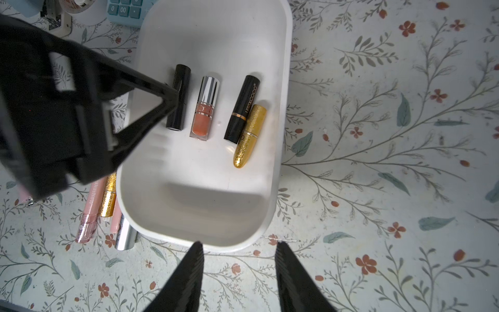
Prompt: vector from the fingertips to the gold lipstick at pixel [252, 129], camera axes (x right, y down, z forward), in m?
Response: [0.012, -0.077, 0.116]

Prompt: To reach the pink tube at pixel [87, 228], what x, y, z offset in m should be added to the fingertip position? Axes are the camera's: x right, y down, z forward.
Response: [-0.225, 0.052, 0.159]

